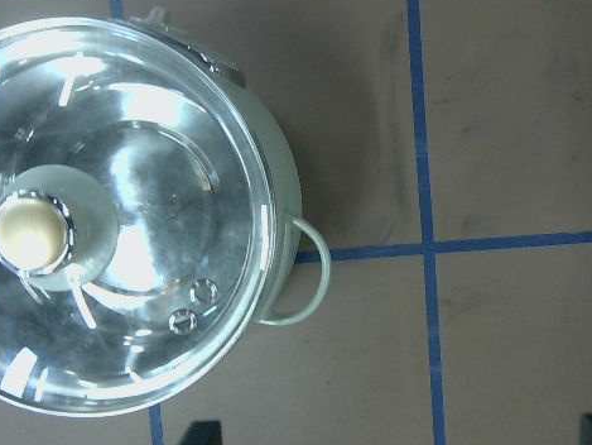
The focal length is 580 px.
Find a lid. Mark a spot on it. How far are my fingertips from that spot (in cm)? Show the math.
Where the fingertips would meet: pixel (396, 429), depth ~ 16.0 cm
Lid: pixel (110, 207), depth ~ 32.8 cm
Ahead = object depth - fingertip depth = 32.8 - 16.0 = 16.8 cm
Right of the fingertips ~ -15.0 cm
Down from the fingertips ~ -6.1 cm
Distance = sqrt(ahead**2 + right**2 + down**2) = sqrt(16.8**2 + (-15.0)**2 + (-6.1)**2) = 23.3 cm
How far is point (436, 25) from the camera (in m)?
0.473
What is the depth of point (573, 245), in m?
0.487
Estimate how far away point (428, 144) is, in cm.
48.2
